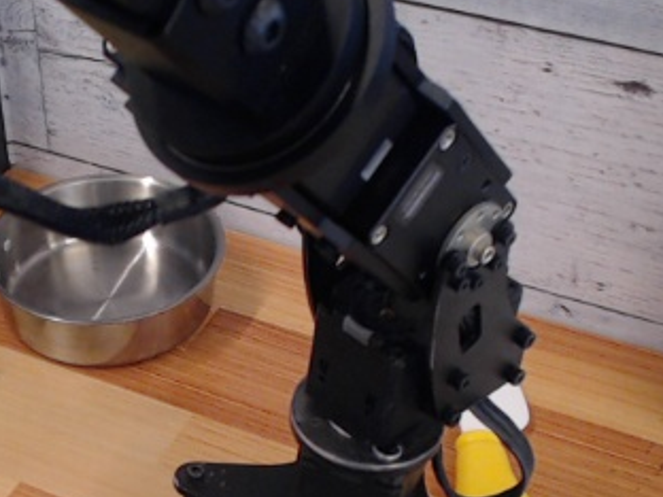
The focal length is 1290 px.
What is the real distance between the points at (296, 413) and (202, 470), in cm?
5.4
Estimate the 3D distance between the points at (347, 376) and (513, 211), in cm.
5.7
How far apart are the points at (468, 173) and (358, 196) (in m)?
0.03
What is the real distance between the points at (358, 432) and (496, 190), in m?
0.07
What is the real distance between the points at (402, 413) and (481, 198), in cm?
6.3
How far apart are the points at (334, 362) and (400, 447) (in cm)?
2.8
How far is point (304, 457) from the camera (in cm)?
33.8
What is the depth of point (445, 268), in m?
0.27
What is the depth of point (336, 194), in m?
0.24
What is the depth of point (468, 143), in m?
0.26
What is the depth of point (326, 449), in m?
0.32
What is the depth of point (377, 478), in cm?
32.3
